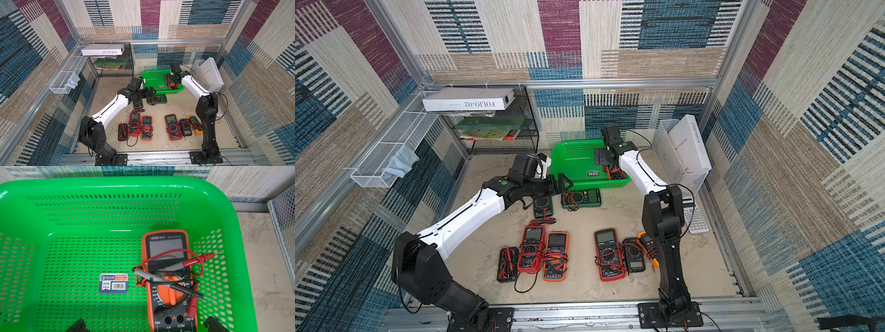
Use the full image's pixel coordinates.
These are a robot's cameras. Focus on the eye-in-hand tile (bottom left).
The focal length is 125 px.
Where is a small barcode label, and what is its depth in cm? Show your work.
Pixel: (114, 285)
Endpoints: (99, 283), (128, 283)
Span in pixels = 128 - 99 = 29 px
Real span: about 5.6 cm
Depth = focal length * real span / span in pixels = 125 * 5.6 / 29 = 24.1 cm
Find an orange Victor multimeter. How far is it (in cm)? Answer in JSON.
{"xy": [171, 298], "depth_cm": 19.3}
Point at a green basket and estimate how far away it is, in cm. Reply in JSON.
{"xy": [105, 184], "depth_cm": 18.2}
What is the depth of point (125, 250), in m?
0.256
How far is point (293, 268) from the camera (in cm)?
23.6
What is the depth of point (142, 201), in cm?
20.5
